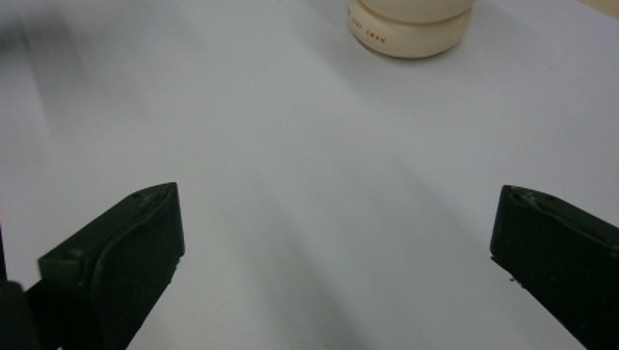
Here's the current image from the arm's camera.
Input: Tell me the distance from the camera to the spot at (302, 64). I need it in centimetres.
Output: Approximately 26.7 centimetres.
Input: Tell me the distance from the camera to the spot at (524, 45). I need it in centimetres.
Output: Approximately 26.6 centimetres.
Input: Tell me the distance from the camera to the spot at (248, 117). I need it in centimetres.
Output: Approximately 24.1 centimetres.
